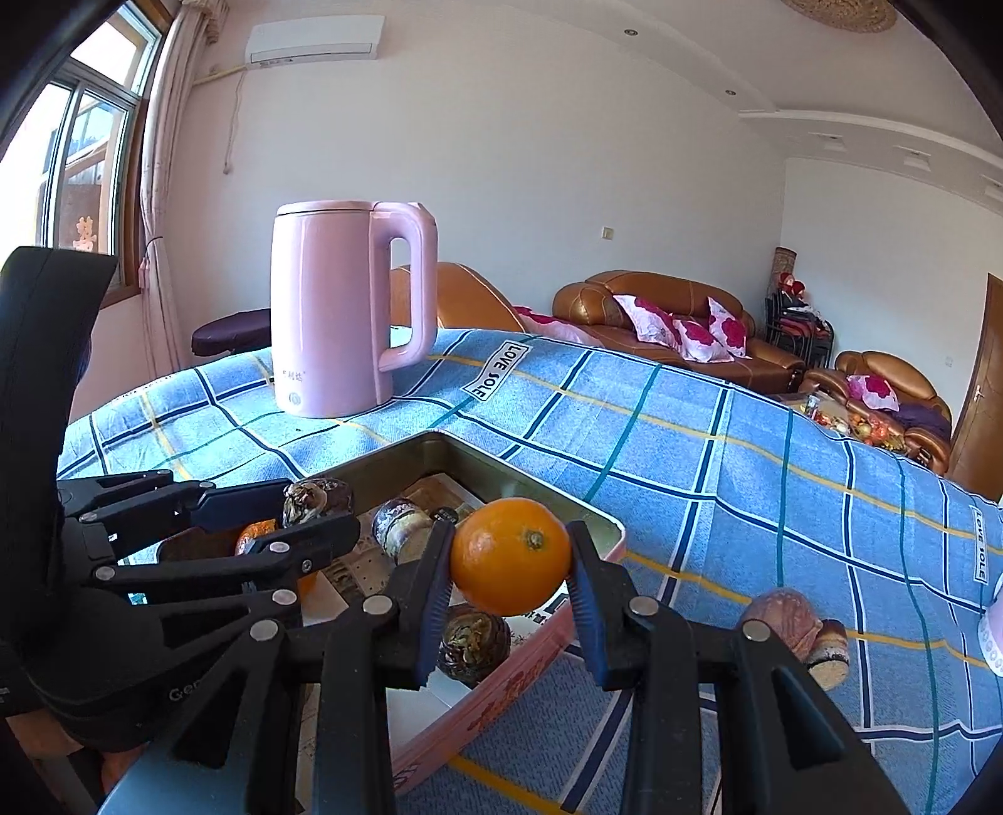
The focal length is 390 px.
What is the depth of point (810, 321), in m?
2.671
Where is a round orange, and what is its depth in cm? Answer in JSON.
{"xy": [511, 555], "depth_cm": 9.5}
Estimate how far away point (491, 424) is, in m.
0.358
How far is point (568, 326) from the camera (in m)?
1.511
